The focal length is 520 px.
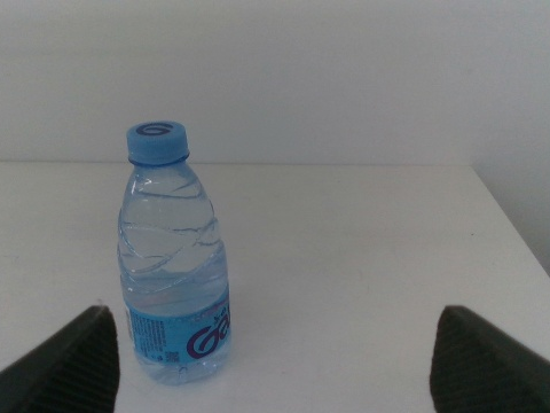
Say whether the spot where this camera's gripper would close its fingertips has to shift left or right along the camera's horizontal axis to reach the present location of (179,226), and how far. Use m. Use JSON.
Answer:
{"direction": "left", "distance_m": 0.052}

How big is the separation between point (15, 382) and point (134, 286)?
8.31 inches

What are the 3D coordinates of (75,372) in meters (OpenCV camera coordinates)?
(-0.036, 0.030, 0.092)

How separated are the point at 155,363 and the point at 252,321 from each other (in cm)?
9.1

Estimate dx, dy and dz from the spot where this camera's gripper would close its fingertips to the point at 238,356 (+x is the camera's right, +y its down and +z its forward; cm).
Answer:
(-2.4, 7.0, 23.5)

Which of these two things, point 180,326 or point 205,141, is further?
point 205,141

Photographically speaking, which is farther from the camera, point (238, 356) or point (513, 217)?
point (513, 217)

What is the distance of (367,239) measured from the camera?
49.7 cm

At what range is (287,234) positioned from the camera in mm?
500

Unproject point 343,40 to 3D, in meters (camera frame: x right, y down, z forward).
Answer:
(0.075, -0.182, 0.579)

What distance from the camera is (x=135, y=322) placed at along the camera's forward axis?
30.2 cm

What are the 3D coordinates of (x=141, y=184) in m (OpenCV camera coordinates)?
(-0.071, -0.012, 0.272)

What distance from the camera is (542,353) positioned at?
36.6 cm

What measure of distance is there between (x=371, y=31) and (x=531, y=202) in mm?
303

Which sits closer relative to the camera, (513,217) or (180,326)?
(180,326)

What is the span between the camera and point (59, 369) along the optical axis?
86 millimetres

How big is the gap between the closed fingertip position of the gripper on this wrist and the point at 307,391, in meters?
0.23

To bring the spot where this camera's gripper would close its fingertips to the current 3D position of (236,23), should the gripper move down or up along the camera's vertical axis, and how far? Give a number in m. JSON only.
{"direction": "up", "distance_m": 0.233}

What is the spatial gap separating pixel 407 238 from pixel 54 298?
319mm

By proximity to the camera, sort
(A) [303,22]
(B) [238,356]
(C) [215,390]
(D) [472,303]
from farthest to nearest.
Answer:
(A) [303,22], (D) [472,303], (B) [238,356], (C) [215,390]

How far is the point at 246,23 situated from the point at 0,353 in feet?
1.33

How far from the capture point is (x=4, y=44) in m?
0.58

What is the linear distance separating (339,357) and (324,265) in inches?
4.36

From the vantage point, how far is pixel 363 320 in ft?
1.28

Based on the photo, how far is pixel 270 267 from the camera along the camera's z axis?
1.473 feet

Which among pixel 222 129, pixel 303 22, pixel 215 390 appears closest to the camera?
pixel 215 390

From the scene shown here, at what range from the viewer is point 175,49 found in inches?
22.90
